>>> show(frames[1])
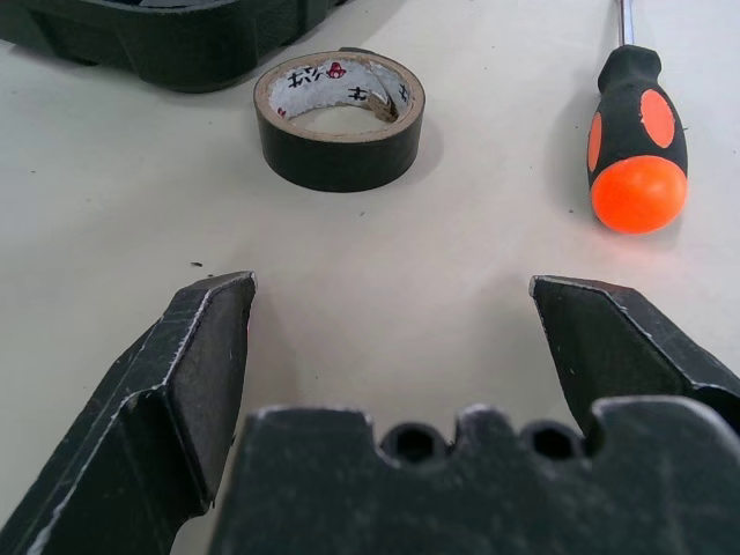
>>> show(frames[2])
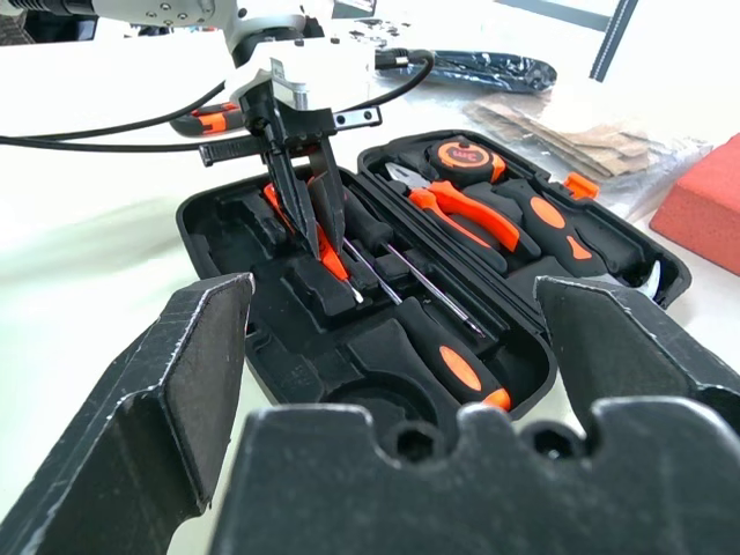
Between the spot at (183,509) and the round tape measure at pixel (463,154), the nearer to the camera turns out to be the spot at (183,509).
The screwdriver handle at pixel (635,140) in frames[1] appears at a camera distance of 0.122 m.
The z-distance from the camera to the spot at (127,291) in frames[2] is 0.291 m.
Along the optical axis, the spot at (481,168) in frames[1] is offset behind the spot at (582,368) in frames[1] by 0.058 m.
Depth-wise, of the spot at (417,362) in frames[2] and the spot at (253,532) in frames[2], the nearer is the spot at (253,532) in frames[2].
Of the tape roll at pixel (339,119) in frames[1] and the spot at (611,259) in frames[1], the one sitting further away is the tape roll at pixel (339,119) in frames[1].
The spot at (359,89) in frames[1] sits 0.152 m from the camera.
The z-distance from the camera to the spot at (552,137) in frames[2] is 0.470 m.
